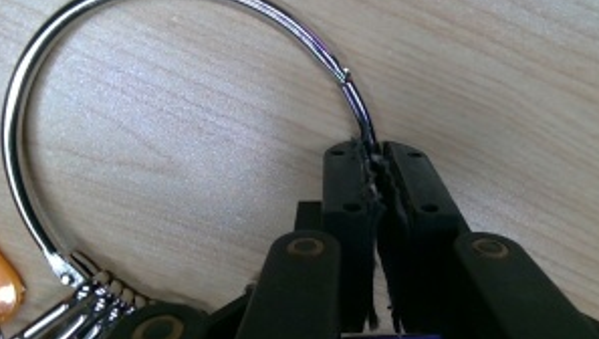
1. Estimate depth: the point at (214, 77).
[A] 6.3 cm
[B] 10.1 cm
B
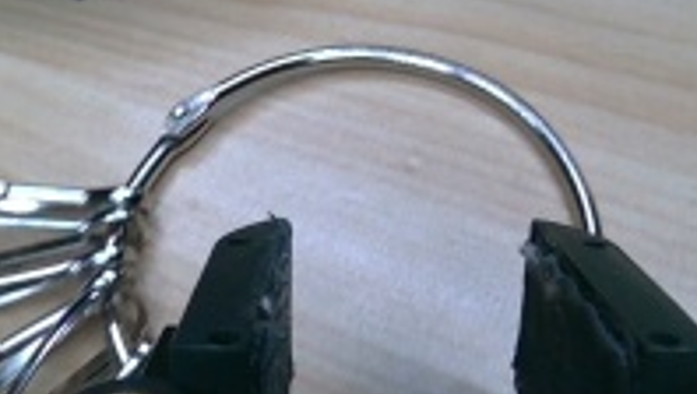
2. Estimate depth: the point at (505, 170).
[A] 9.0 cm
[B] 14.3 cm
B
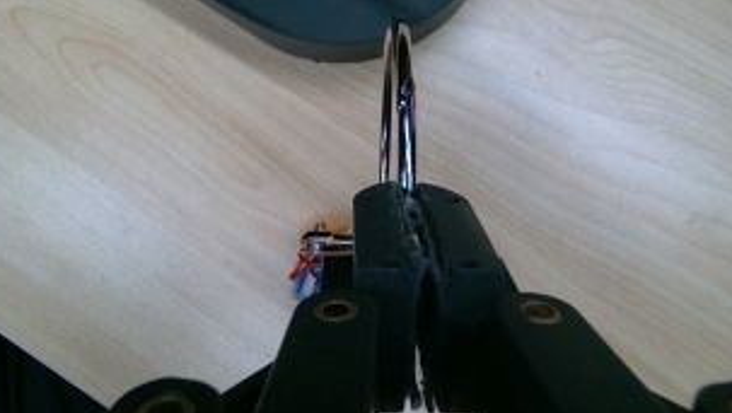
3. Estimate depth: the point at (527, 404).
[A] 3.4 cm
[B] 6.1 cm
B
